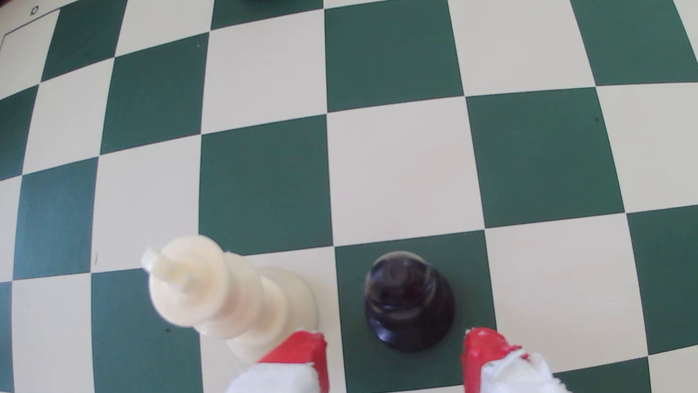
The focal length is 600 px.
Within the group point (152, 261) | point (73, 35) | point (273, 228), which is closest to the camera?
point (152, 261)

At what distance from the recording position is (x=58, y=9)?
0.654 ft

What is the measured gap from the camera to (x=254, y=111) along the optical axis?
0.164 meters

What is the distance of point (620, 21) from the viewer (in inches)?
6.17

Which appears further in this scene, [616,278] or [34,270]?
[34,270]

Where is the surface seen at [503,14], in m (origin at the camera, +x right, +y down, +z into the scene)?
(0.044, -0.054, 0.163)

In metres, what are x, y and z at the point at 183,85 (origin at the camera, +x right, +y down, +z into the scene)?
(-0.051, -0.034, 0.172)

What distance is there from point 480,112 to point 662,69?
5.8 centimetres

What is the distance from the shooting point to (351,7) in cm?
17.1

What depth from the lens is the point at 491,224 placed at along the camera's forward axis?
0.143 meters

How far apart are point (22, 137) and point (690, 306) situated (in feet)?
0.712

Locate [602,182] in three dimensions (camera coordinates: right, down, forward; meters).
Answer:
(0.064, -0.004, 0.142)

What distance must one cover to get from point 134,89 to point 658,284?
16.2 cm

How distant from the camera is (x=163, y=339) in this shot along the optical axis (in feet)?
0.481

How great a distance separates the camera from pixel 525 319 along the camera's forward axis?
13.4cm

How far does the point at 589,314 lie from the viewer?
0.132 metres

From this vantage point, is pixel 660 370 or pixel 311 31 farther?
pixel 311 31

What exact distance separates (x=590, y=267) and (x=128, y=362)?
0.123 m

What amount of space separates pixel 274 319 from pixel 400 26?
9.1 cm

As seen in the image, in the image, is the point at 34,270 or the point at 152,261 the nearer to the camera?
the point at 152,261

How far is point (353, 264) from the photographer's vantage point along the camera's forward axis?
0.145m

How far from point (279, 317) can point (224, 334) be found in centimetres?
2.0

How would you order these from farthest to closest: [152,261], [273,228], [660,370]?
[273,228]
[660,370]
[152,261]
